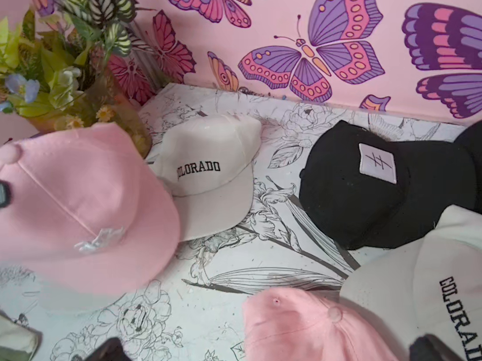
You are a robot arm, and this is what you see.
The gripper backs away from the cream baseball cap at pixel (x=210, y=147) by moving to the right.
Pushing the pink cap at pixel (x=87, y=226) to the cream baseball cap at pixel (x=210, y=147) moves it, in depth from the camera, farther
If the cream baseball cap at pixel (x=210, y=147) were picked up and set down at the pink cap at pixel (x=87, y=226), it would have traveled across the image to the left.
The vertical direction in the picture that takes the pink cap at pixel (x=87, y=226) to the cream baseball cap at pixel (x=210, y=147) is up.
